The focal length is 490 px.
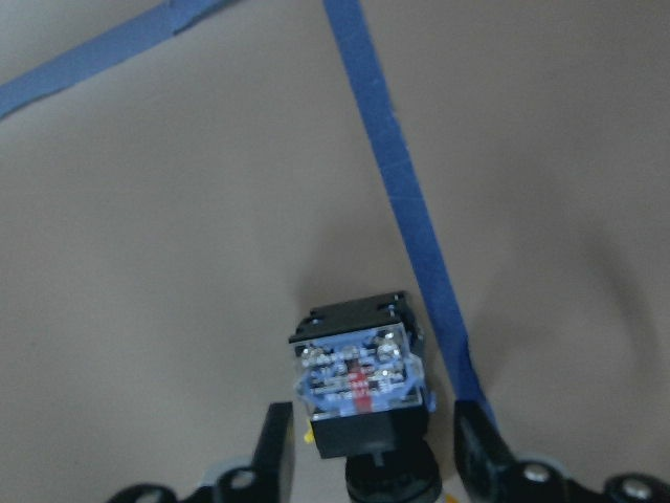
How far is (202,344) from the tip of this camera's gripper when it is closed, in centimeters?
6.5

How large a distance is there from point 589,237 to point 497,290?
0.099ft

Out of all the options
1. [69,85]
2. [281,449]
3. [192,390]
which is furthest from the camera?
[192,390]

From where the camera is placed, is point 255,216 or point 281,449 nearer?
point 281,449

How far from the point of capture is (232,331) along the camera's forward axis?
16.8 cm

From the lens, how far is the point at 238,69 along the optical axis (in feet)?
0.477

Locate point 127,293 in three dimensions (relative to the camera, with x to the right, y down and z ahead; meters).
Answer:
(-0.073, 0.014, 0.171)

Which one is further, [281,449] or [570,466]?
[570,466]

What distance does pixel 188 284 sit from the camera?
166mm

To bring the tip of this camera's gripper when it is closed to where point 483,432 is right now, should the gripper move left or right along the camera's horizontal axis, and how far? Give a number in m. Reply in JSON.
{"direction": "right", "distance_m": 0.028}

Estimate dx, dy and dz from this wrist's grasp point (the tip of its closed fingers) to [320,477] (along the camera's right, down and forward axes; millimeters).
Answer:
(-18, 24, 16)

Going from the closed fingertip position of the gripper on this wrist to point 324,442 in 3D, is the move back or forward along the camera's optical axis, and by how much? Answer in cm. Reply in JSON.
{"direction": "back", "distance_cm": 2.4}

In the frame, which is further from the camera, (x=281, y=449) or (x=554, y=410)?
(x=554, y=410)

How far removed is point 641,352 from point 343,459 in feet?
0.339

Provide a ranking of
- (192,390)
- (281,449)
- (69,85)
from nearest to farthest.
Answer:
1. (281,449)
2. (69,85)
3. (192,390)

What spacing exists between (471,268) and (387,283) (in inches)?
1.03

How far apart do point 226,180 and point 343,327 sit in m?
0.062

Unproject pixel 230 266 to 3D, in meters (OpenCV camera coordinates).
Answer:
(-0.035, 0.004, 0.162)

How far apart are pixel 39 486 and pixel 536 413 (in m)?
0.198

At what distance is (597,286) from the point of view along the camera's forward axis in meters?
0.144

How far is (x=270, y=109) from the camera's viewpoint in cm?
14.7

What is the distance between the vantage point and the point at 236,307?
0.165 metres

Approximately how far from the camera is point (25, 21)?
152mm

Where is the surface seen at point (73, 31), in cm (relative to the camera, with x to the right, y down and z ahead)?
(-8.2, -6.9, 15.1)

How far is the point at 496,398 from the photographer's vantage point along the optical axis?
158mm

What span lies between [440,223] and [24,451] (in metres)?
0.188

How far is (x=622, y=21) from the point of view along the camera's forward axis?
12.7 cm
